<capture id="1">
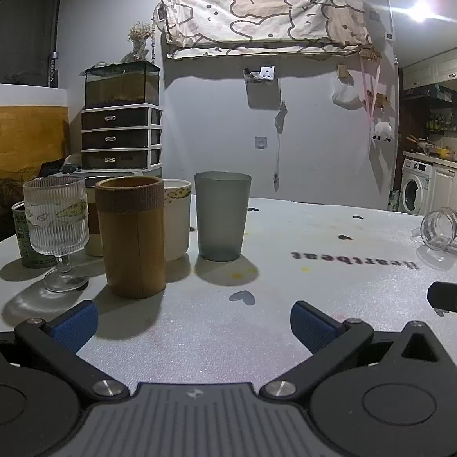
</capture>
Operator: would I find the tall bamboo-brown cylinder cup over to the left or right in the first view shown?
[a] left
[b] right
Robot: a
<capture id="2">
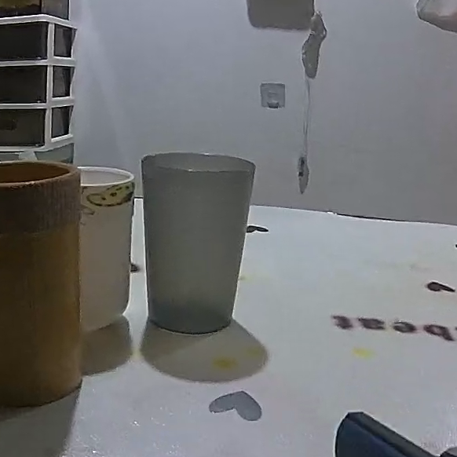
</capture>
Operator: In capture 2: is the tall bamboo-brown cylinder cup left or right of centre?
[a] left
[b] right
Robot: a
